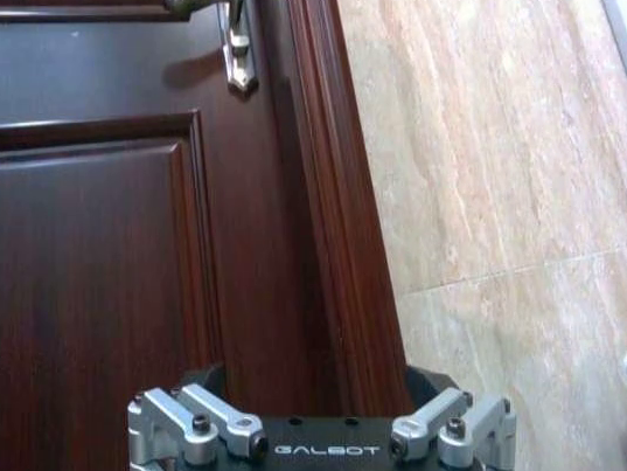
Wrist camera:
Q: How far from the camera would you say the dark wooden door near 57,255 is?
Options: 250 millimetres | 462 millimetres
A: 462 millimetres
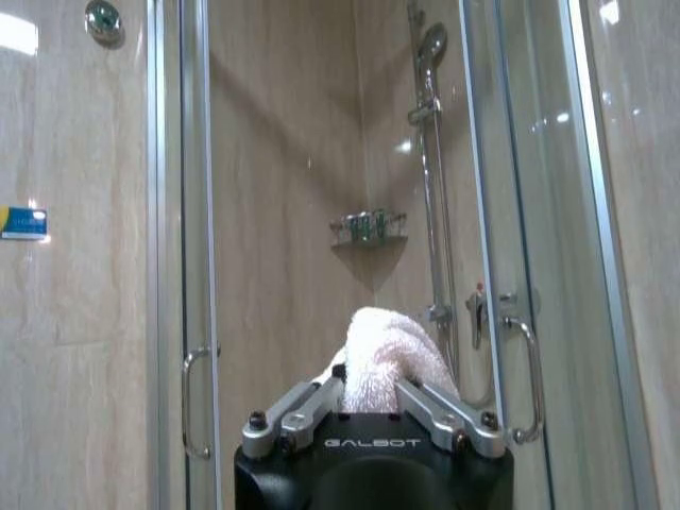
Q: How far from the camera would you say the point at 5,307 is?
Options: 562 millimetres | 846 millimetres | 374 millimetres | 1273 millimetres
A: 846 millimetres
